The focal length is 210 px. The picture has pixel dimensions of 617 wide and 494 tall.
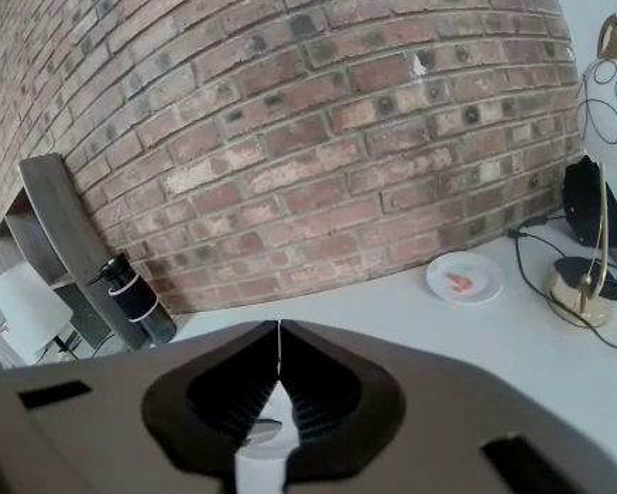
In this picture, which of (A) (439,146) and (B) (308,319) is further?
(B) (308,319)

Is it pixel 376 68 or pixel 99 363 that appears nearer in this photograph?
pixel 99 363

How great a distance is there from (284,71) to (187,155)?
0.241 meters

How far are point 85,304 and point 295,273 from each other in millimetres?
654

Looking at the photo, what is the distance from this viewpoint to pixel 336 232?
43.2 cm

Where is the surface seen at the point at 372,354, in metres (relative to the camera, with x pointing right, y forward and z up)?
(0.024, 0.077, -0.040)

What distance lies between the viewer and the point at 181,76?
0.883ft

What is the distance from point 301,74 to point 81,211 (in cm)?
64.5

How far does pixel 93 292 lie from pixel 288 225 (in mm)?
530

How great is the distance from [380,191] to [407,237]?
123mm

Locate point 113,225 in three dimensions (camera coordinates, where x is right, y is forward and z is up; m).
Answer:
(-0.506, 0.422, 0.043)

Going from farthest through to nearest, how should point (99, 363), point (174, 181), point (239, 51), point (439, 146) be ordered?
1. point (174, 181)
2. point (439, 146)
3. point (239, 51)
4. point (99, 363)

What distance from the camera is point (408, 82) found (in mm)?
291

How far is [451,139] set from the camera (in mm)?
338

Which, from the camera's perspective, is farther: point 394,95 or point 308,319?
point 308,319

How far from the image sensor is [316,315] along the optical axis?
0.450 meters

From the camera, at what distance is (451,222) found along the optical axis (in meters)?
0.424

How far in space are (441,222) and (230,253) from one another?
1.508 ft

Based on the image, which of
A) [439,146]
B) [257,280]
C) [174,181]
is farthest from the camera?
[257,280]

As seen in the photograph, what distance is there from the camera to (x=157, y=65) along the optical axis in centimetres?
25.1

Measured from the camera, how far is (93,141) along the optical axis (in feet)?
1.019

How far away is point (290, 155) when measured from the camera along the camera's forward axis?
0.354 meters

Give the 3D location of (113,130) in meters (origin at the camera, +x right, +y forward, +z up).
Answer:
(-0.418, 0.305, 0.243)
